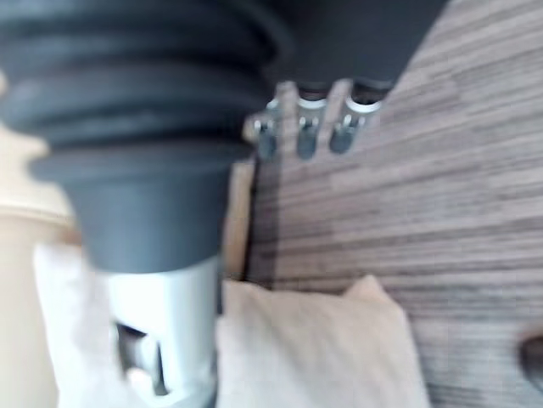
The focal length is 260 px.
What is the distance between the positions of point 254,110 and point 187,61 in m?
0.018

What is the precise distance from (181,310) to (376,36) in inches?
3.63

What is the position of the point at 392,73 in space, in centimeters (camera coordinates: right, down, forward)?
(4.1, -4.5, 8.2)

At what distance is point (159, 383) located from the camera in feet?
0.247

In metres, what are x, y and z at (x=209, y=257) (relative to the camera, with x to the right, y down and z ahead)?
(-0.015, 0.012, 0.071)

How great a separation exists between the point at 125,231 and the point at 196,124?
3.0cm

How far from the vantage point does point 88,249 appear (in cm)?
6.9

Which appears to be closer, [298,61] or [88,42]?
[88,42]

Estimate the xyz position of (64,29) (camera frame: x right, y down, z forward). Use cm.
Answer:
(-3.2, -2.9, 4.0)

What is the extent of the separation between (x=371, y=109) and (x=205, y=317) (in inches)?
4.58

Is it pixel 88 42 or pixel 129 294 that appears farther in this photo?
pixel 129 294

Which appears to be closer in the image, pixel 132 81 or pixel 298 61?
pixel 132 81

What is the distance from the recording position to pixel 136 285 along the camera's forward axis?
6.7 centimetres

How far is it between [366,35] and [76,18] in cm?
6.6

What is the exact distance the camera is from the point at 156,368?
0.243 feet

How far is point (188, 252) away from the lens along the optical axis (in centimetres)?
6.6

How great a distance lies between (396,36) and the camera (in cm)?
7.1

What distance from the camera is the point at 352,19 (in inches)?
2.46

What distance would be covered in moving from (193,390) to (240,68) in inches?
3.62

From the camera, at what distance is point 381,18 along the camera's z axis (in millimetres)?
64

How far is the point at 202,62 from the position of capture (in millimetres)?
48
